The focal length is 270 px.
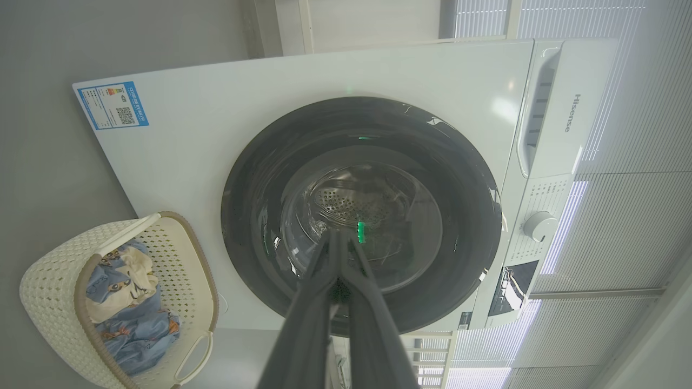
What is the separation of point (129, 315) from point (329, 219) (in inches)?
16.05

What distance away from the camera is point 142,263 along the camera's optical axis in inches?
18.19

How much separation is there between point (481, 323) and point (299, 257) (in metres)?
0.45

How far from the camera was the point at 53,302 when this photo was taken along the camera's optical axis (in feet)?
1.05

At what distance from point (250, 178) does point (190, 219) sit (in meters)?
0.19

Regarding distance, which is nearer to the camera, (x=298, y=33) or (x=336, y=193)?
(x=336, y=193)

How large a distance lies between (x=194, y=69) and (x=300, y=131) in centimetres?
18.1

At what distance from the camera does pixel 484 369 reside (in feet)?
7.54

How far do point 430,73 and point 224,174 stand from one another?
1.199 ft

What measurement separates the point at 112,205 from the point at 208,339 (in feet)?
1.06

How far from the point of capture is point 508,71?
1.185 ft

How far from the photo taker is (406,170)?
0.44 meters

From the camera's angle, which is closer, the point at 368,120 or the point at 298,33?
the point at 368,120

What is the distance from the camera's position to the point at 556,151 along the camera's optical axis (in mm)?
420

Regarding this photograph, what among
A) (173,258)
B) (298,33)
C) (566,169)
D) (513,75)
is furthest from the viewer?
(298,33)

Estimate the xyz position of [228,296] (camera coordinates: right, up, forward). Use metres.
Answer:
(-0.278, -0.207, 0.616)

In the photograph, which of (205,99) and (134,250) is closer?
(205,99)

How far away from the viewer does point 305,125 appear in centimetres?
38.6

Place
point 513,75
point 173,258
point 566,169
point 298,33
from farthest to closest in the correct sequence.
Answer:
point 298,33 > point 173,258 > point 566,169 > point 513,75

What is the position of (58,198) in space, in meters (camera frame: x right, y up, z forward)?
(-0.458, 0.018, 0.398)

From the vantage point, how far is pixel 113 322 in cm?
44.9

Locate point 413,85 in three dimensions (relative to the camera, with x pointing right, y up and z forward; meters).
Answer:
(0.094, 0.175, 0.374)

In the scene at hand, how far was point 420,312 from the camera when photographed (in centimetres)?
53.7
